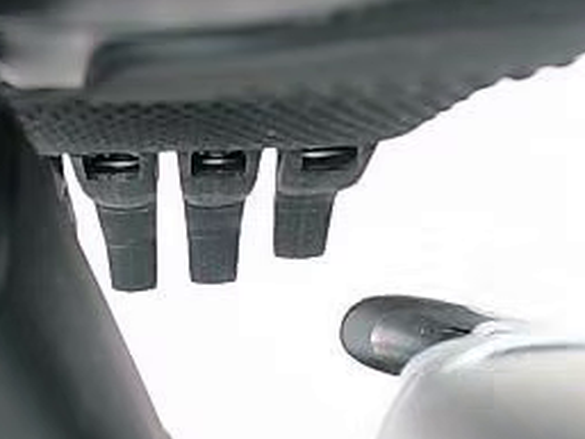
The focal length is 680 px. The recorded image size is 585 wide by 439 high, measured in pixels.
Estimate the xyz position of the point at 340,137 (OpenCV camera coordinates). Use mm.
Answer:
(5, -10, 94)

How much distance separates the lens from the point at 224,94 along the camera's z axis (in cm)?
7.7

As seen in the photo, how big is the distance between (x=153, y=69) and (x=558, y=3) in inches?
1.39

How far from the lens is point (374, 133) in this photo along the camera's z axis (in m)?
0.094

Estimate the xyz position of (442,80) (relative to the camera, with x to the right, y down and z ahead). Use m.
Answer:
(0.015, -0.014, 0.082)

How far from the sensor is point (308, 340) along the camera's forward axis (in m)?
0.586

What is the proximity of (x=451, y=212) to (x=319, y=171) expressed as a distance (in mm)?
466

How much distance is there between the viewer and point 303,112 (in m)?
0.084

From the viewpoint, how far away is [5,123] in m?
0.063

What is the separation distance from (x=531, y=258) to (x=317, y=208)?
459mm

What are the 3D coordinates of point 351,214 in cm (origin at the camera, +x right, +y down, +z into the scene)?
(4.5, -0.3, 59.1)

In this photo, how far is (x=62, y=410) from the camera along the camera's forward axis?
67 millimetres

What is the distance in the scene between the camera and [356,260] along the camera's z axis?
0.588m

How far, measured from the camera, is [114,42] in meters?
0.063

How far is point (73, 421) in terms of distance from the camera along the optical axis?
68mm
